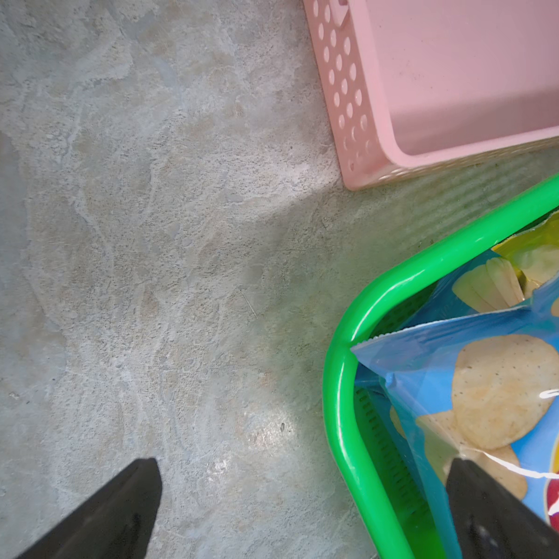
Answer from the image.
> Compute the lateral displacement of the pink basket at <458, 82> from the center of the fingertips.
13 cm to the right
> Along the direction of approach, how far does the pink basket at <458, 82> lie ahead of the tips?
26 cm
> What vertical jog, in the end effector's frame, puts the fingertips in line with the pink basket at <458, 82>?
12 cm up
